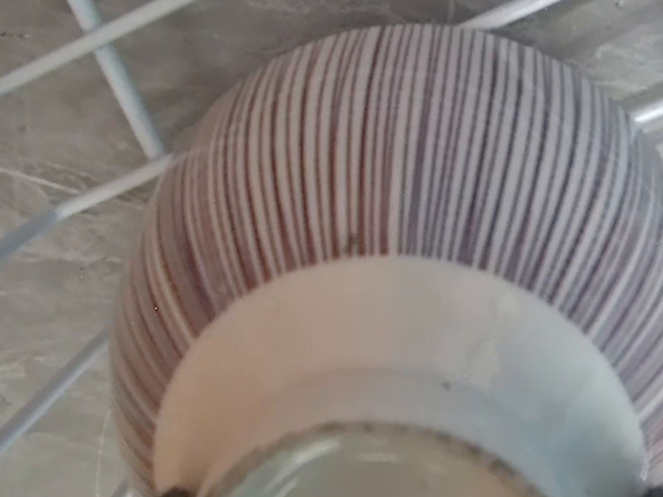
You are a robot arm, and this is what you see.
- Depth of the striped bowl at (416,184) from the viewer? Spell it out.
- Nine centimetres.
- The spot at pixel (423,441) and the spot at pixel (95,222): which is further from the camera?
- The spot at pixel (95,222).
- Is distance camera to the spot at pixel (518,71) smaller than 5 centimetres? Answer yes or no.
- No.
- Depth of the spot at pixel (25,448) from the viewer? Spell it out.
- Twenty-one centimetres.
